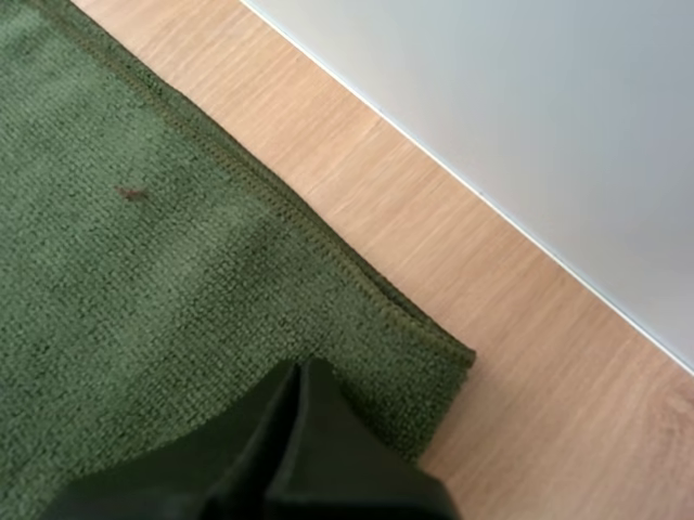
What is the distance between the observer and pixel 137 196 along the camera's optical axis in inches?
5.50

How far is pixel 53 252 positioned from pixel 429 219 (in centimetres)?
12.2

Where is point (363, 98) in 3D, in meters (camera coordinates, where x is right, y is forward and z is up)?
(0.004, 0.155, 0.061)

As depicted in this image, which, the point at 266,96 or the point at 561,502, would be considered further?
the point at 266,96

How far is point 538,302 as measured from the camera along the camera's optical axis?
0.423 ft

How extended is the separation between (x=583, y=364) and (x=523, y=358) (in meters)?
0.02

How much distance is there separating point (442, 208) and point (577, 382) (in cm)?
6.7

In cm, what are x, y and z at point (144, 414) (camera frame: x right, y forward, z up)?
(-5.8, 11.6, -4.2)

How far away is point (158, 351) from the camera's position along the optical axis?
122 mm

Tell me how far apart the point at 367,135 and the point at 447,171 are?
0.03m

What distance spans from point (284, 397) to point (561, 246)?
94mm

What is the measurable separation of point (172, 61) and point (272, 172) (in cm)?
6.8

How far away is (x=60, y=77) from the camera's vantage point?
0.531 ft

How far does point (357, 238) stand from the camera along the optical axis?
13.9 cm

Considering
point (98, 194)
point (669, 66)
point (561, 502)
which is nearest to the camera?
point (669, 66)

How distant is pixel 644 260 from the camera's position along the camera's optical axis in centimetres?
10.7

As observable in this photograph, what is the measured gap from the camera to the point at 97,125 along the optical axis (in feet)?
0.50

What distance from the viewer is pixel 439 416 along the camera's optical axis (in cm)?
11.7

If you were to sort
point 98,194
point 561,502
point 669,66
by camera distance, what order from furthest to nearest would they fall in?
point 98,194, point 561,502, point 669,66

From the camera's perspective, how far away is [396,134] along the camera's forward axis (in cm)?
15.0

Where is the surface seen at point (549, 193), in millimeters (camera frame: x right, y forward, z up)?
(55, 116, 20)

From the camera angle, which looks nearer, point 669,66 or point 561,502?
point 669,66
